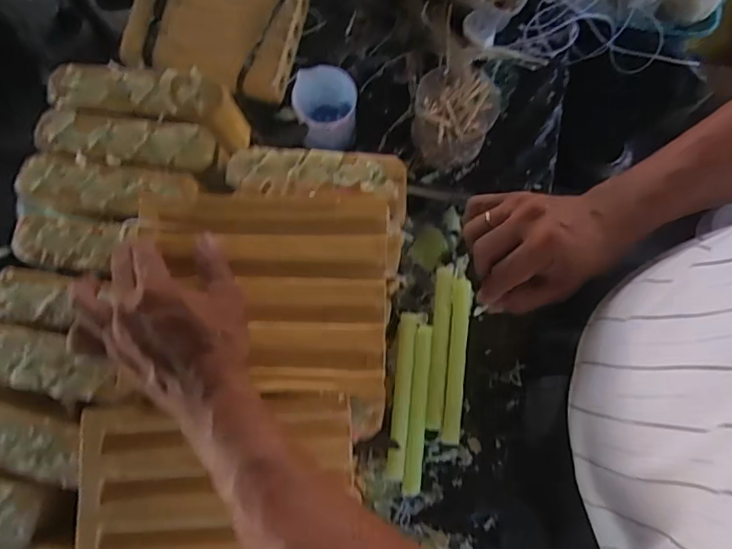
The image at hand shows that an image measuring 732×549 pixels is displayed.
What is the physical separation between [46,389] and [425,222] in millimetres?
445

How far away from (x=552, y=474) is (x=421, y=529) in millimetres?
174

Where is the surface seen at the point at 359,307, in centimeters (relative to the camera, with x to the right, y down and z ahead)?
(-0.5, 2.8, 42.9)

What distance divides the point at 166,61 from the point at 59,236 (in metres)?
0.356

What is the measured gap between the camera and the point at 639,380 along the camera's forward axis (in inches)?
12.03

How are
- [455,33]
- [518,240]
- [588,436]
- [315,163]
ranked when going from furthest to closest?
[455,33] → [315,163] → [518,240] → [588,436]

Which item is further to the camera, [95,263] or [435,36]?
[435,36]

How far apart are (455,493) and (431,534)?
5.5cm

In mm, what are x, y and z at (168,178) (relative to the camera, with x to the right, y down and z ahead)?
(-183, -90, 493)

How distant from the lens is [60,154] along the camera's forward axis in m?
0.506

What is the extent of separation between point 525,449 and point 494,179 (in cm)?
35.0

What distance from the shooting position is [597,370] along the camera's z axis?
1.167ft

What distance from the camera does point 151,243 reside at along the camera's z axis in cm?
45.0

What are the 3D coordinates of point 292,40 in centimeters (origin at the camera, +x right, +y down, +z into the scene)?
(-9.9, -31.8, 70.4)

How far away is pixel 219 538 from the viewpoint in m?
0.410

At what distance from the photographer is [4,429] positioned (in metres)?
0.456

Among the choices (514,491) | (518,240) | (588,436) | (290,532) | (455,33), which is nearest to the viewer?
(290,532)

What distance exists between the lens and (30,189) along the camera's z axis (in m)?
0.503

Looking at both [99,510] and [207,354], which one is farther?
[99,510]

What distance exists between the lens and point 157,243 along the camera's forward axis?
450mm

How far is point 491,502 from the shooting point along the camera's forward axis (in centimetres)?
61.5

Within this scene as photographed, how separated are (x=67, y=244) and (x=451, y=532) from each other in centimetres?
52.1
